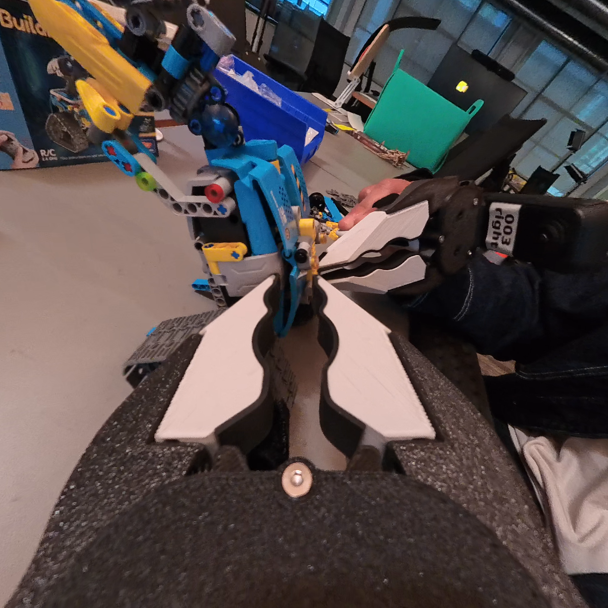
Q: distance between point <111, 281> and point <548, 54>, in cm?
Approximately 732.2 cm.
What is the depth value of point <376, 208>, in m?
Estimated at 0.219 m.
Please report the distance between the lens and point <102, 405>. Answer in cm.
Its depth is about 16.9 cm.
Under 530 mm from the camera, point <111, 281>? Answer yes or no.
yes
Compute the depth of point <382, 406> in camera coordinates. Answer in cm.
The camera is 7.0 cm from point <382, 406>.
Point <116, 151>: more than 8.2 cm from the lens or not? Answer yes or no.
yes
